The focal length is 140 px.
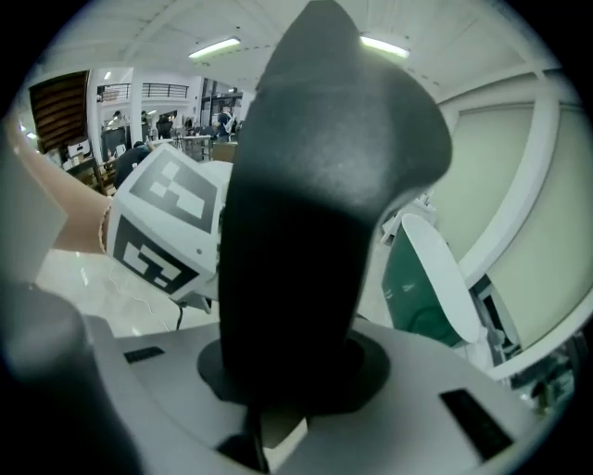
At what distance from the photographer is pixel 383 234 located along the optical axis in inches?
84.68

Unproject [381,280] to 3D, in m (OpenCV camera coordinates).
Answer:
(0.897, 0.443, 1.343)

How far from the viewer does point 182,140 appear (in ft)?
9.065

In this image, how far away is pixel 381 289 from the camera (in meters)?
1.243

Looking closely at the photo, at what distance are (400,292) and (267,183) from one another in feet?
4.438

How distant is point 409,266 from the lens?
92.5cm

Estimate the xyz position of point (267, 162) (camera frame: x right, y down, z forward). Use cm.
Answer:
(-1.4, -3.5, 5.8)

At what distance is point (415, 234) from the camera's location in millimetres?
1198

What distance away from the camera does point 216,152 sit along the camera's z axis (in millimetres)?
1995

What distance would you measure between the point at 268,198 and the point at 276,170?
0.52 inches

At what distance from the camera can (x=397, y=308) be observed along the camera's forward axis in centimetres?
97.1

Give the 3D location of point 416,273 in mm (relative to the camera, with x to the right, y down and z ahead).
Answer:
(876, 249, 836)

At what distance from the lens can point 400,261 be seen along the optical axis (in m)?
1.035

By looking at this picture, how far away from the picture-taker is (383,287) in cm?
124.6

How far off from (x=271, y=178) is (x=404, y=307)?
134.0 centimetres
